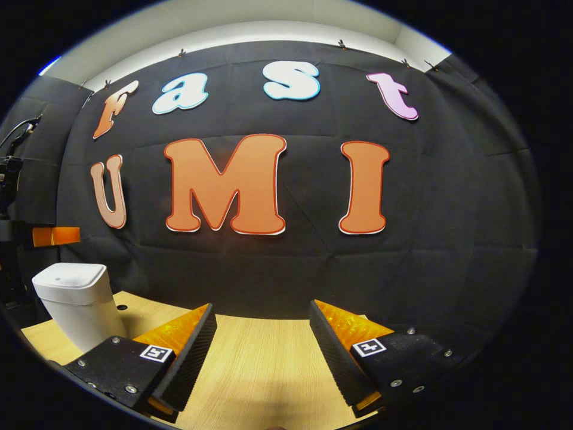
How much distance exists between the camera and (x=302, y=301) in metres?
0.577

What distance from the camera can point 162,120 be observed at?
0.481 metres

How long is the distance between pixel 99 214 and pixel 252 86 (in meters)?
0.797

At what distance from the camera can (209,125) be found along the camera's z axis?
48.5 centimetres

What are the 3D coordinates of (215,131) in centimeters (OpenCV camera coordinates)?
(-20.0, -28.2, 48.6)

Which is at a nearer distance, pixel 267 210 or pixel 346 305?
pixel 267 210

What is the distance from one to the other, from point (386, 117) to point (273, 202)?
1.663 feet

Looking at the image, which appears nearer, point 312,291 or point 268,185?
point 268,185

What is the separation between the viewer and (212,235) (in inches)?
20.34

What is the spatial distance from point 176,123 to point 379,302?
1006 mm

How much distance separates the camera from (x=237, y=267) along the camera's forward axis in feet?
1.773

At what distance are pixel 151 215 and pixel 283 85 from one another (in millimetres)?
650

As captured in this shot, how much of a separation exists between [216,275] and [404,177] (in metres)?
0.697

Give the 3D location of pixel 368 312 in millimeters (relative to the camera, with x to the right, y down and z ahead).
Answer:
(332, 411, 596)

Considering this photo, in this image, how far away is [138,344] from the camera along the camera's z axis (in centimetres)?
5.2

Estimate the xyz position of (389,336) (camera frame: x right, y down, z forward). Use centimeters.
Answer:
(5.9, 7.1, 7.1)

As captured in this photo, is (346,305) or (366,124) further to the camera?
(346,305)

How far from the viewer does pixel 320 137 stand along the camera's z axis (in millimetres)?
495

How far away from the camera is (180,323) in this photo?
94 mm

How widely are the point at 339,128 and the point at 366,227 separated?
0.334 metres

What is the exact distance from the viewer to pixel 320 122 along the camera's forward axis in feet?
1.618
